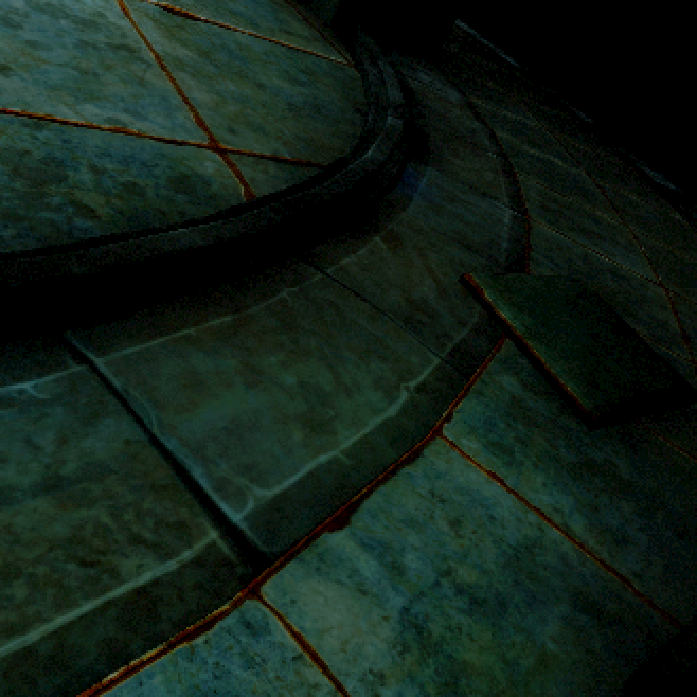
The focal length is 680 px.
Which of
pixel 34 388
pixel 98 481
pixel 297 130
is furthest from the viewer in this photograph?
pixel 297 130

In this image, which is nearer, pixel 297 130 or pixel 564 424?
pixel 564 424

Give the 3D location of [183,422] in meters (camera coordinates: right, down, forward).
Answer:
(-0.34, 0.15, 1.58)

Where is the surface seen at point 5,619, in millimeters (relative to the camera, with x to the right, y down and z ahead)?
(-493, 392, 1169)

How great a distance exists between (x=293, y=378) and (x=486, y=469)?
57 cm

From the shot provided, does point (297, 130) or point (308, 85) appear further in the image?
point (308, 85)

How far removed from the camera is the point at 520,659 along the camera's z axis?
4.72ft

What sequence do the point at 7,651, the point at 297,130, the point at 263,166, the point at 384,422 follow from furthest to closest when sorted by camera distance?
the point at 297,130 > the point at 263,166 > the point at 384,422 > the point at 7,651

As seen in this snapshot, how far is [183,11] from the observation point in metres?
3.96

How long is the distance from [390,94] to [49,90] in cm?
207

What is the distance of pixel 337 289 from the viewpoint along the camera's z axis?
2235 millimetres

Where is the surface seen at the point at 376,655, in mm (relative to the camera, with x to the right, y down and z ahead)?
(62, 560, 1334)

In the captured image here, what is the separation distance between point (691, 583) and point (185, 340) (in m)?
1.50

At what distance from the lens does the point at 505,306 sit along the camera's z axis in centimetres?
250

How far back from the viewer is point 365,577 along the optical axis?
145cm

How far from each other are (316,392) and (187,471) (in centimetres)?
43

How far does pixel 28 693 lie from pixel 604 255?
3347mm

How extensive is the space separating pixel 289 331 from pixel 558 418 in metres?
0.92

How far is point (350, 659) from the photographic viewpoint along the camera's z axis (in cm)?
131

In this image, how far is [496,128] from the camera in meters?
4.88

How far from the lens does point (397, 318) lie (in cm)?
224

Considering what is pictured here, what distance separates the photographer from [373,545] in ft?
4.98

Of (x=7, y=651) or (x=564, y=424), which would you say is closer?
(x=7, y=651)
